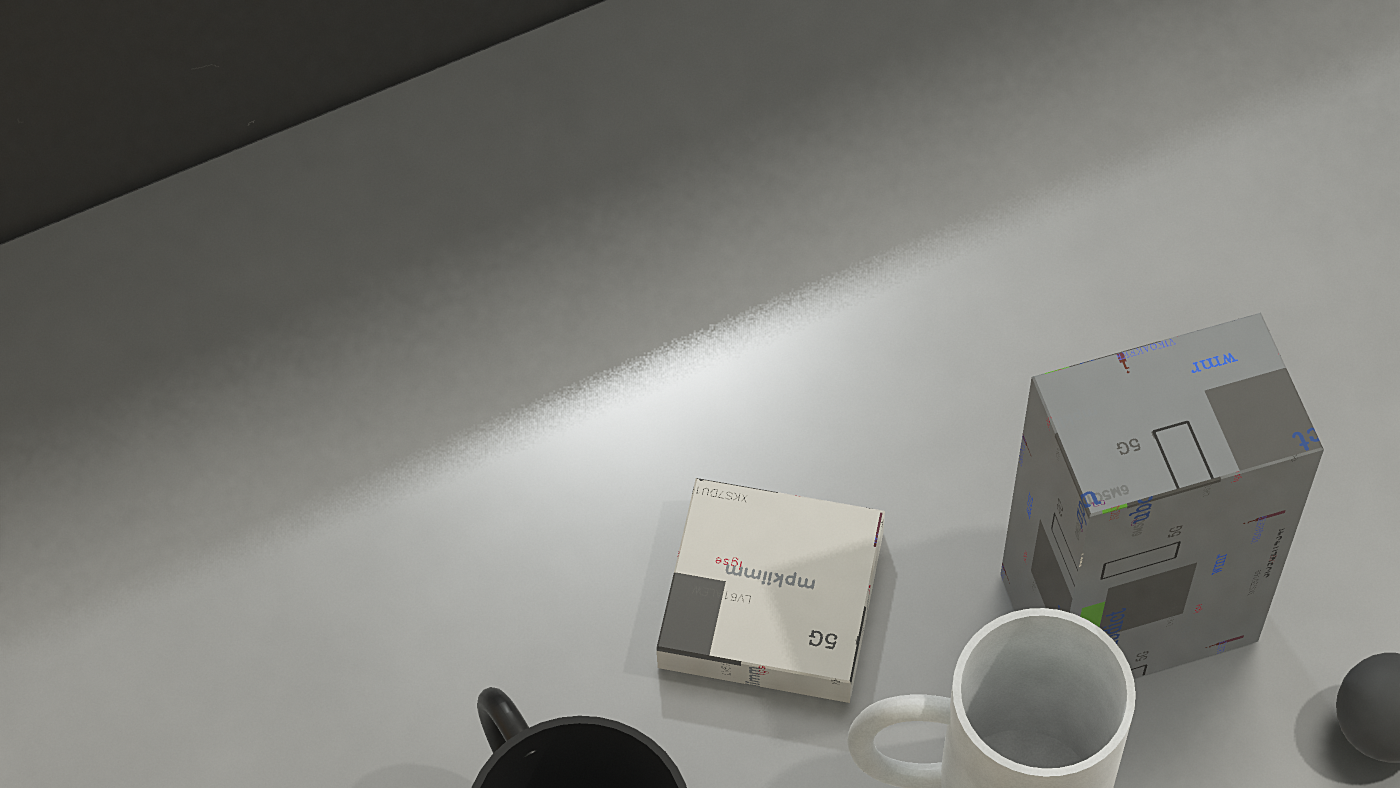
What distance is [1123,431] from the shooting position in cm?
110.3

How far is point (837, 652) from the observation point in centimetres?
122.3

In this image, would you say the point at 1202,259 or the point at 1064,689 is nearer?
the point at 1064,689

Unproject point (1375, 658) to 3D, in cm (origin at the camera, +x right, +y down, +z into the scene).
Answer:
(26.4, 10.3, 120.3)

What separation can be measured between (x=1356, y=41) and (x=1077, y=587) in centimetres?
37.2

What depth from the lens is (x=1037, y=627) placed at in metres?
1.14

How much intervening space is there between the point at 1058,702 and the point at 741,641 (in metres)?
0.13

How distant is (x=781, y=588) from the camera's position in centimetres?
123.7

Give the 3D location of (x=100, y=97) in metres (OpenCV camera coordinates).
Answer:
(-0.253, -0.125, 1.302)

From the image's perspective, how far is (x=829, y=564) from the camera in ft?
4.07

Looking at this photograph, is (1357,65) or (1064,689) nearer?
(1064,689)

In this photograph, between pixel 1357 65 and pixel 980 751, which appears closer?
pixel 980 751

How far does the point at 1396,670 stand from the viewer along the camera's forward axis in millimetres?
1193

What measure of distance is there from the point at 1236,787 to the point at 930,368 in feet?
0.73

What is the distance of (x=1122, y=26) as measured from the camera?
1392 millimetres

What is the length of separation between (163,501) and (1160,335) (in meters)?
0.43

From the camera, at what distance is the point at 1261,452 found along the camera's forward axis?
1098 millimetres
